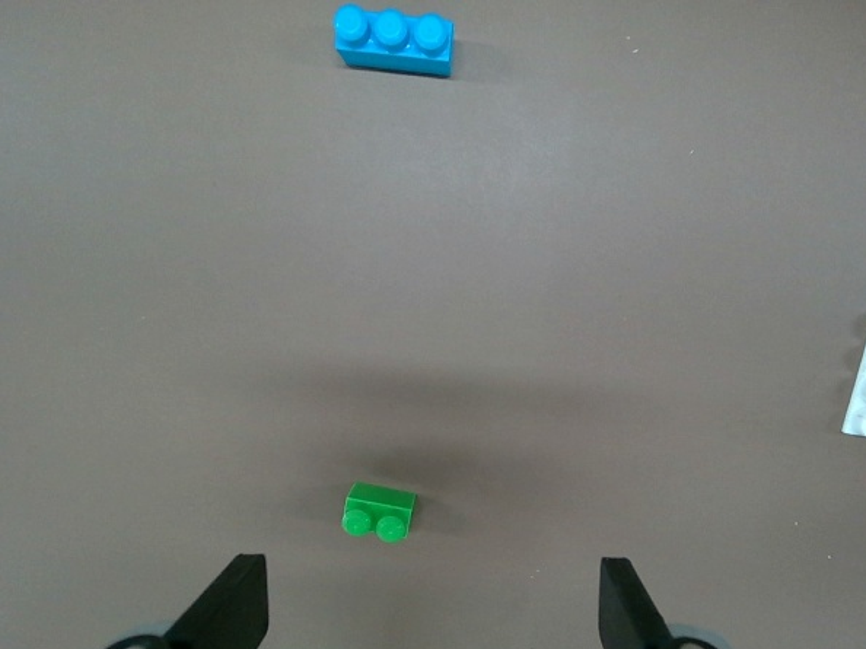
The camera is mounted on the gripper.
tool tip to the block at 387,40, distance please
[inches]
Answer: Approx. 16.7 inches.
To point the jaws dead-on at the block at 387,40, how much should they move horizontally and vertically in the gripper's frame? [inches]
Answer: 2.2 inches to the left and 11.3 inches up.
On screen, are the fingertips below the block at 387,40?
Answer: Yes.
